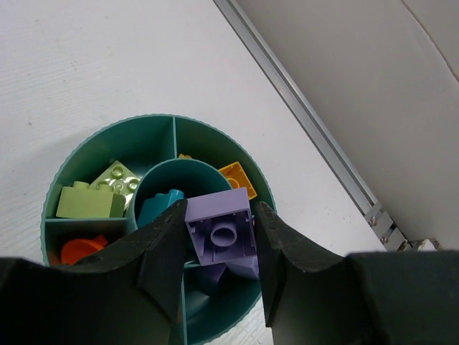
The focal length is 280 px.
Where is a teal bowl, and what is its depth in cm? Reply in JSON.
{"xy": [147, 143], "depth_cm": 22.1}
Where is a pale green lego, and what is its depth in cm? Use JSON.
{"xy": [80, 201], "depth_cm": 17.0}
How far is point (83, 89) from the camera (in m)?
0.278
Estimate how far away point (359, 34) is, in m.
0.366
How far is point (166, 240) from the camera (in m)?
0.098
